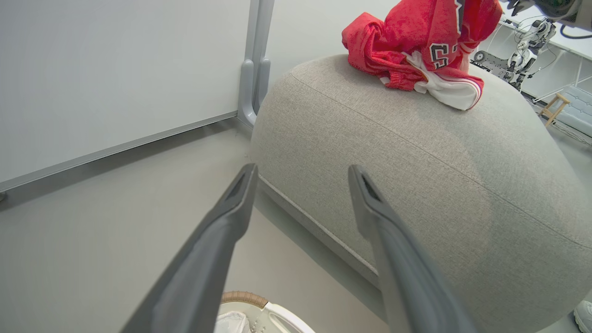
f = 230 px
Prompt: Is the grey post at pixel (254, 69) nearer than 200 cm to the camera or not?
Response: Yes.

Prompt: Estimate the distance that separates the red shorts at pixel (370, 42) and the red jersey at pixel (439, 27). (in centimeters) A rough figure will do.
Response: 9 cm.

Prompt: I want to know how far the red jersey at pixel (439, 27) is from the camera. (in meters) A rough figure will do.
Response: 0.29 m.

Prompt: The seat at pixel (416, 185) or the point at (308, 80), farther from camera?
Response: The point at (308, 80).

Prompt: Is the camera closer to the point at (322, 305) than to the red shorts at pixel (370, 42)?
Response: No.

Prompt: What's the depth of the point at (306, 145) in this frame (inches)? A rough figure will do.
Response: 15 in.

